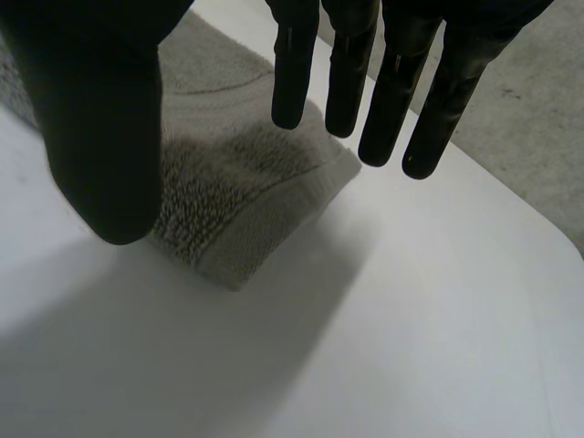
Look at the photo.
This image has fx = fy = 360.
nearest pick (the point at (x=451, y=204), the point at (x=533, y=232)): The point at (x=451, y=204)
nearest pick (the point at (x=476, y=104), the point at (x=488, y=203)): The point at (x=488, y=203)
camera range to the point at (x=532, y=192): 58.1 centimetres
